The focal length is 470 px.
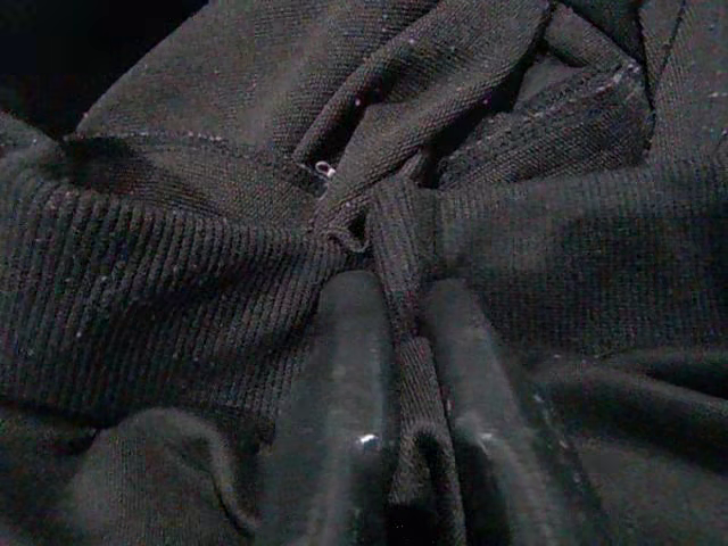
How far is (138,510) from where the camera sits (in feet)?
0.23

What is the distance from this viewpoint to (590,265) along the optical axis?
9.3 cm

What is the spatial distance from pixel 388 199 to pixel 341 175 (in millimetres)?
14

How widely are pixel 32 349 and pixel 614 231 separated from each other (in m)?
0.11

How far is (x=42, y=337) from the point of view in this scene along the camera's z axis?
7.6 cm

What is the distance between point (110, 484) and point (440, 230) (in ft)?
0.24

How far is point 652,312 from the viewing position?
93 mm

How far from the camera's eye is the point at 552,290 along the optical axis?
3.67 inches

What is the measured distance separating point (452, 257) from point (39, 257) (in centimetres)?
7.2

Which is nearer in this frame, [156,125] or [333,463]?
[333,463]

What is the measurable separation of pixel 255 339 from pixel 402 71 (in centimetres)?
6.3

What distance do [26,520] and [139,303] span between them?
3.8 cm

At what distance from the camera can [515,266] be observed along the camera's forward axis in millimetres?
94

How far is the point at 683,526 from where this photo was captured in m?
0.07

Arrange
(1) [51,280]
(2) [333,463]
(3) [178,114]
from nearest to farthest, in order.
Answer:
1. (2) [333,463]
2. (1) [51,280]
3. (3) [178,114]

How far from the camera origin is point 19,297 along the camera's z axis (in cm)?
7.4

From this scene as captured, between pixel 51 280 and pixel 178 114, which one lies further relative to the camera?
pixel 178 114

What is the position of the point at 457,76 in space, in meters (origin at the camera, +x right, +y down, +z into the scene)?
(0.019, -0.042, 0.099)

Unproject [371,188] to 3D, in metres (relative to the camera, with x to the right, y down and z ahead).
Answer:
(0.001, -0.017, 0.096)

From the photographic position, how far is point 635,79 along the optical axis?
0.320 feet

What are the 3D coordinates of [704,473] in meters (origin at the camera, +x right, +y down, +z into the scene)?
(0.058, 0.034, 0.079)

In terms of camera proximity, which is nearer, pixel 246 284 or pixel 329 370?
pixel 329 370

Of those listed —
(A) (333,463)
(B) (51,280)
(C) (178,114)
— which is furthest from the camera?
(C) (178,114)
